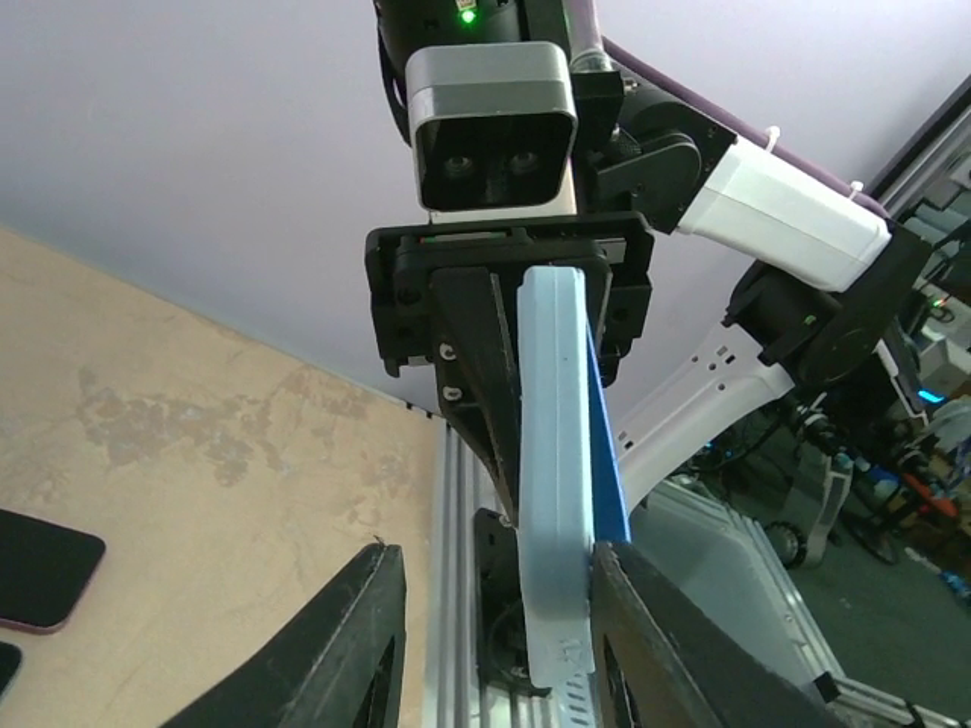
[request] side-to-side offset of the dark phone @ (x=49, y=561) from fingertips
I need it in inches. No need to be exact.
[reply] 11 to the left
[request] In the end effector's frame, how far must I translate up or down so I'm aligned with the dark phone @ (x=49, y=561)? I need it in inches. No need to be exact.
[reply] 8 down
